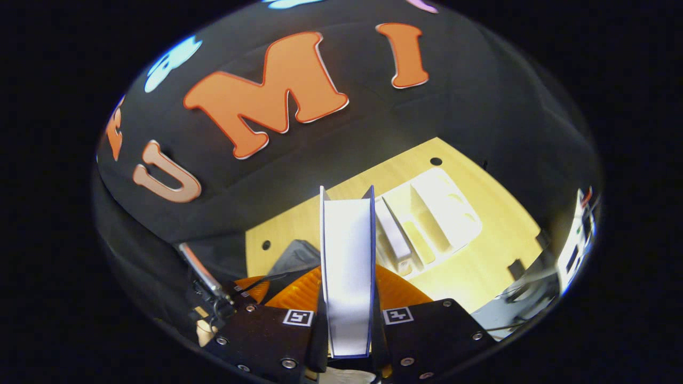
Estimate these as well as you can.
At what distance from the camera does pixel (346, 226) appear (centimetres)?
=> 11.1
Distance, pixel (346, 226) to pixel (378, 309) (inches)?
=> 2.5
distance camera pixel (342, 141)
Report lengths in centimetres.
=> 57.7
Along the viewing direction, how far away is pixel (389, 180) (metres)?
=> 0.699
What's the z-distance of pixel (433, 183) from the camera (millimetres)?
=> 430
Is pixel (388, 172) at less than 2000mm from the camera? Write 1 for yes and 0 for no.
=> 1
